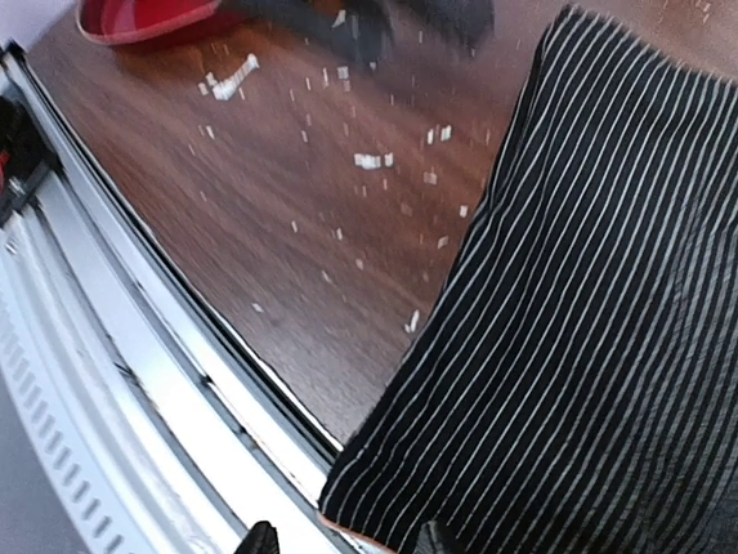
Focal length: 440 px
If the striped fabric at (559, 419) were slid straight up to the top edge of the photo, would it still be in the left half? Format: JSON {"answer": "no"}
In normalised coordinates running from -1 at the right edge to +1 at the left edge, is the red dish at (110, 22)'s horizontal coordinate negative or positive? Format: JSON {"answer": "positive"}
